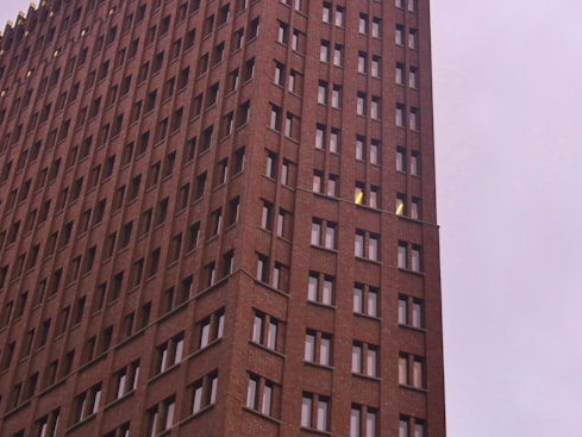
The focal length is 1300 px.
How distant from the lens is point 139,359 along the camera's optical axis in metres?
79.0

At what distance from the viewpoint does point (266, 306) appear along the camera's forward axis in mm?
75396

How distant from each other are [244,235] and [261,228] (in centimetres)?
191

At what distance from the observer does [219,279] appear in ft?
253

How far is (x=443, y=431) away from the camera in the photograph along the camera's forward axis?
245 feet

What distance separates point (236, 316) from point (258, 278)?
4106mm

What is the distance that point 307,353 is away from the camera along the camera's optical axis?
7518 centimetres

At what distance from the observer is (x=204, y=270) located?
7895 centimetres

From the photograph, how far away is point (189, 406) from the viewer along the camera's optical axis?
72.0 meters

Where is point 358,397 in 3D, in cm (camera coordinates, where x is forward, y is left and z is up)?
(7466, -389, -1022)

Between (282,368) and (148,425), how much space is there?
827cm

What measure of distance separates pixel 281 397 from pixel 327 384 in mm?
3377

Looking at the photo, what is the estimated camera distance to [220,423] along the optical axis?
225ft

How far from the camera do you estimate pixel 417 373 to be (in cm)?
7747

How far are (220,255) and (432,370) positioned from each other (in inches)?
568

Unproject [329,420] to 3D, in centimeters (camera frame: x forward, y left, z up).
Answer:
(7277, -213, -1125)

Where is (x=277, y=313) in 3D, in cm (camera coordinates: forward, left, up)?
(7567, 74, -551)

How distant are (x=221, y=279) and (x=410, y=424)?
13.8 m
